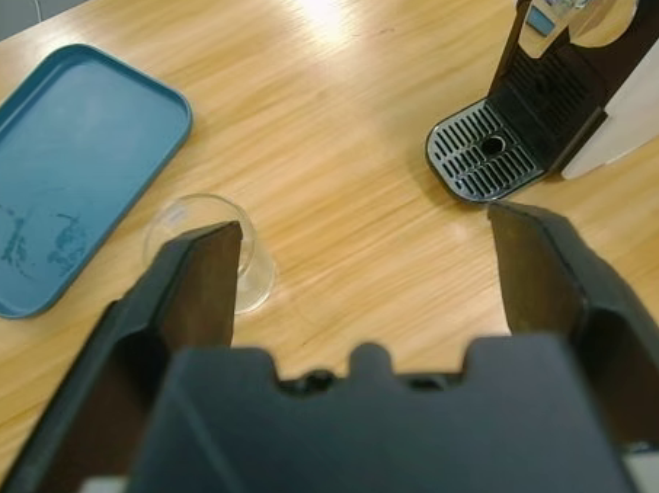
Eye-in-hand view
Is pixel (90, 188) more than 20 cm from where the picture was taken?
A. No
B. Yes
B
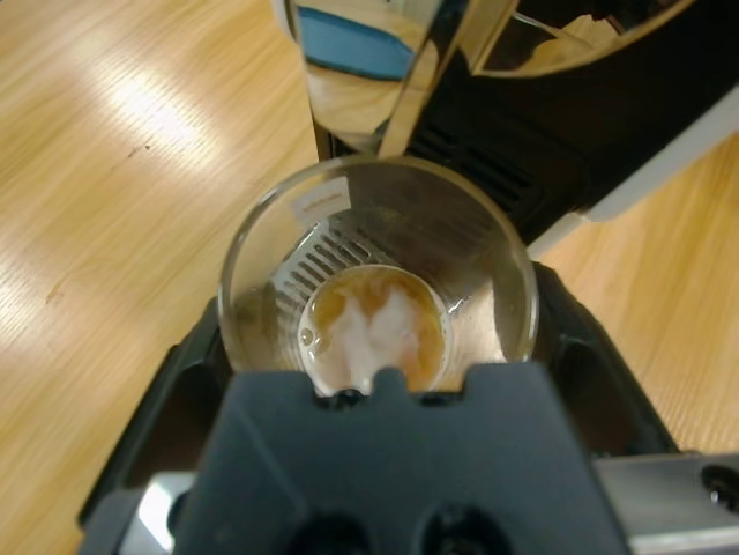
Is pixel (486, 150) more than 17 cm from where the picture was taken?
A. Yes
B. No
B
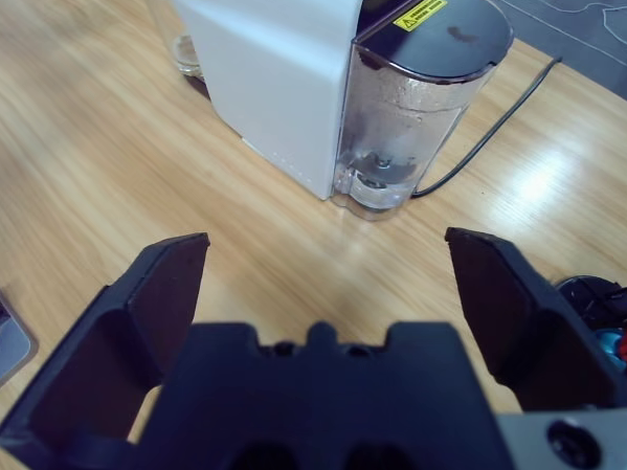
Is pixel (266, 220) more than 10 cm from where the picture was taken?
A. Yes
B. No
A
